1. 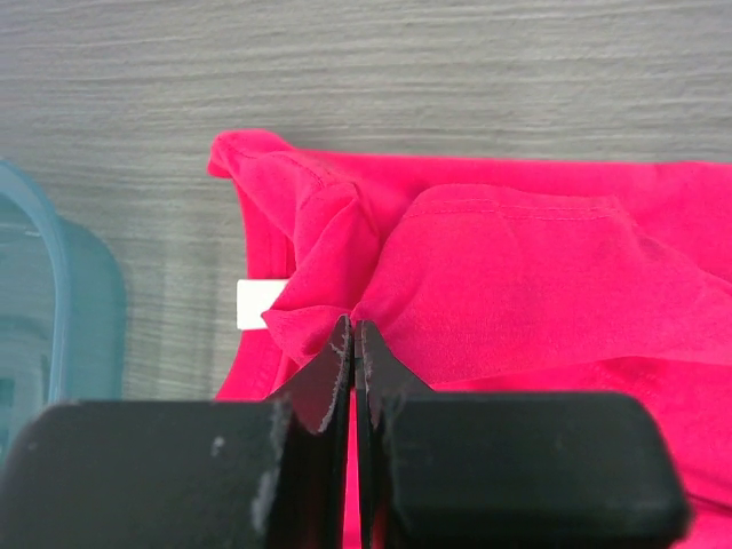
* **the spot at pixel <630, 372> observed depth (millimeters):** 198
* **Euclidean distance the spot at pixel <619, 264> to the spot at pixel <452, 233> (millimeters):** 68
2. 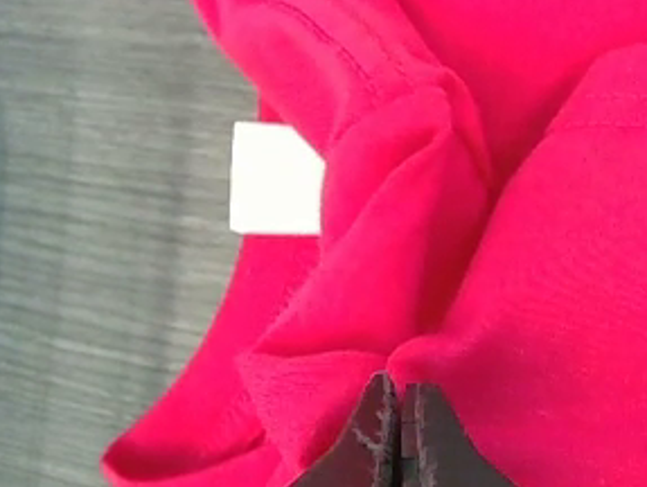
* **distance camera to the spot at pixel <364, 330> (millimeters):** 169
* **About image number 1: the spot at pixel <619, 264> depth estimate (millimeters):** 180
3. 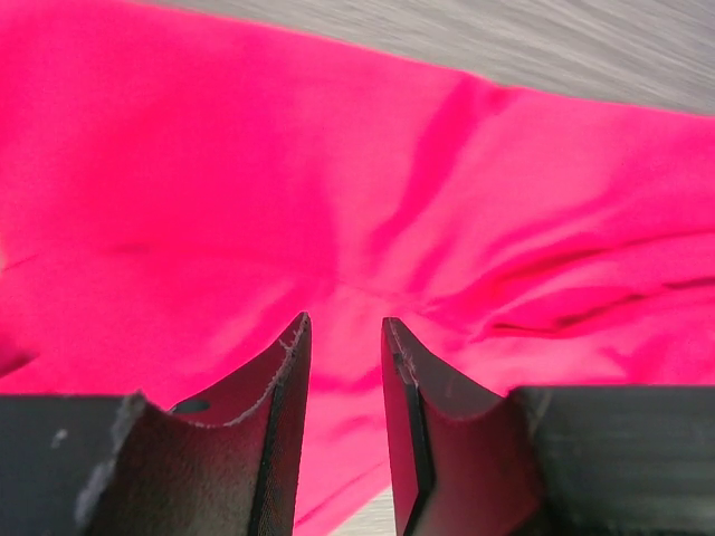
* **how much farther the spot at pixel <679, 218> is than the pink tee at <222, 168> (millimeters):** 91
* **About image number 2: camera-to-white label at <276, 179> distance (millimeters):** 212
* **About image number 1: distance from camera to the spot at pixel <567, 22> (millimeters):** 231
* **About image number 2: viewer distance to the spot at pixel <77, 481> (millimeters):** 253
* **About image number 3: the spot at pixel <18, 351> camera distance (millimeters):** 179
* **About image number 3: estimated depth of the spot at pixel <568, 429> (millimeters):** 33
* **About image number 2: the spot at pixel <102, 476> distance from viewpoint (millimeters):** 250
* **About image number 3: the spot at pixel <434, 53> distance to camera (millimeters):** 218
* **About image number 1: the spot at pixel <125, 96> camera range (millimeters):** 295
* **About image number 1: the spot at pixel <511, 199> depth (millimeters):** 196
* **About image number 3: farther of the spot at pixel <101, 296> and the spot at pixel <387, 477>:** spot at pixel <387, 477>
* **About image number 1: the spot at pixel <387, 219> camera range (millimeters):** 208
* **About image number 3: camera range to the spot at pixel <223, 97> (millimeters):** 190
